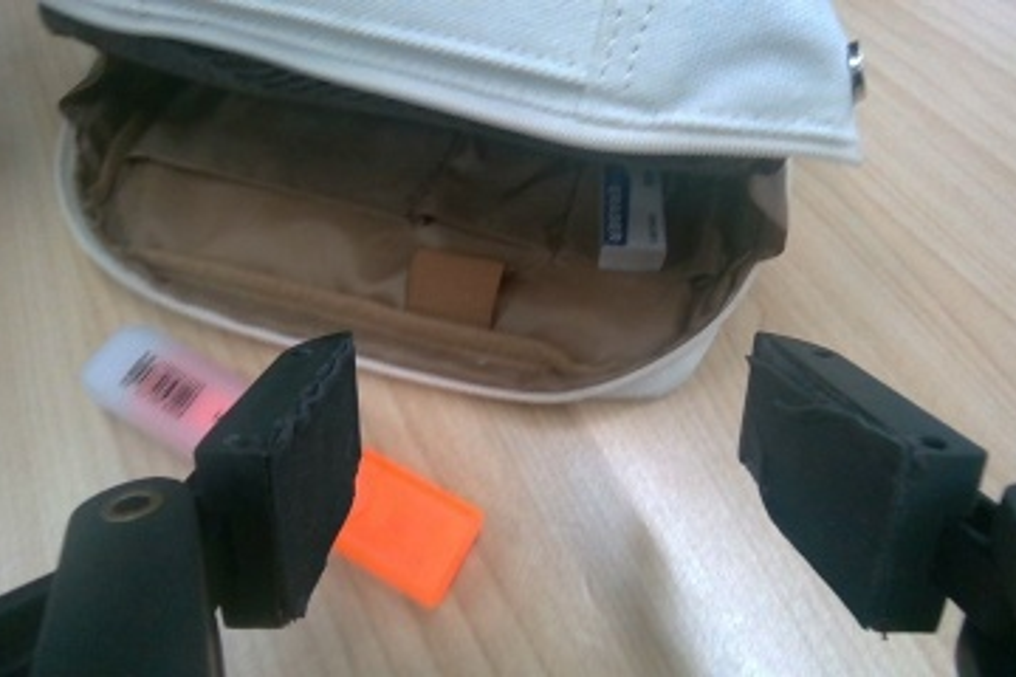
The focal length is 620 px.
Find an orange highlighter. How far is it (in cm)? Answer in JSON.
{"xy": [410, 528], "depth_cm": 14.2}
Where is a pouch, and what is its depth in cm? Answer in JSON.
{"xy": [365, 167], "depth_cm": 20.5}
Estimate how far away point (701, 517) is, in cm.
15.3
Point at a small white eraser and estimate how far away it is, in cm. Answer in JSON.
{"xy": [630, 215], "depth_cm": 17.6}
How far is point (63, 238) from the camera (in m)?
0.211
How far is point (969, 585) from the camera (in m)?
0.062
